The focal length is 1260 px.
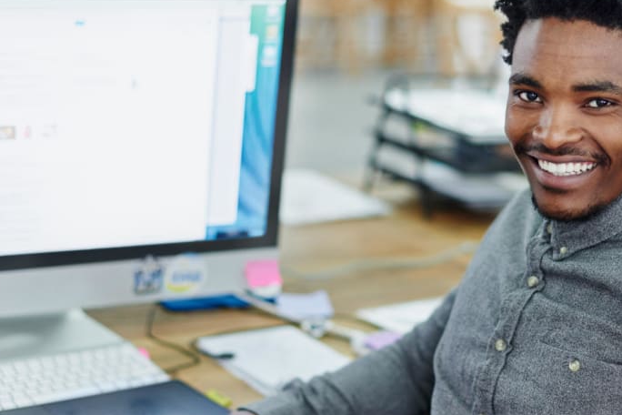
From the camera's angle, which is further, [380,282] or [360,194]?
[360,194]

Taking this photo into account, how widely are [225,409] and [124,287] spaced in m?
0.29

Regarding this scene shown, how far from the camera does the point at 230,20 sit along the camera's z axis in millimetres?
1687

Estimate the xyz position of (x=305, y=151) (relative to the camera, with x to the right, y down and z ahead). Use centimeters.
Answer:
(-3, -26, 592)

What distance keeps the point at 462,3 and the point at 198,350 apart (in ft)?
22.7

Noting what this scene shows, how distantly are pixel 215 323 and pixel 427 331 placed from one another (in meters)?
0.40

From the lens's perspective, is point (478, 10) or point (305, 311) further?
point (478, 10)

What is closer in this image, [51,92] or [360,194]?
[51,92]

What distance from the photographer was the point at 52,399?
1518 millimetres

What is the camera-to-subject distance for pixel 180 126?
1.70m

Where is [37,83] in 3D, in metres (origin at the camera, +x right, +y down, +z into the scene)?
(-0.34, -0.15, 1.59)

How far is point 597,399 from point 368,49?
8130mm

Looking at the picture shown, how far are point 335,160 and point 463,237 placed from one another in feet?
11.3

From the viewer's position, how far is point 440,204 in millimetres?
2586

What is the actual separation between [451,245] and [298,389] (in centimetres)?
87

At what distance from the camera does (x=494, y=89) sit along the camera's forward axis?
2858 millimetres

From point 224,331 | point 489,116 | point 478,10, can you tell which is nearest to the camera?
point 224,331

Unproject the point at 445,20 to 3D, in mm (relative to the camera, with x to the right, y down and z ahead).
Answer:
(912, -1269, 8563)

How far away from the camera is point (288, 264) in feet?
7.12

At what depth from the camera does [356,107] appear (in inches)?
286

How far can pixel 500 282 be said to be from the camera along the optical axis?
1.36 m

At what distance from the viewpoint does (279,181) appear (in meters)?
1.79

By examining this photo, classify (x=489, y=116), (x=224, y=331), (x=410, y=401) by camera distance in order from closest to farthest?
(x=410, y=401) → (x=224, y=331) → (x=489, y=116)
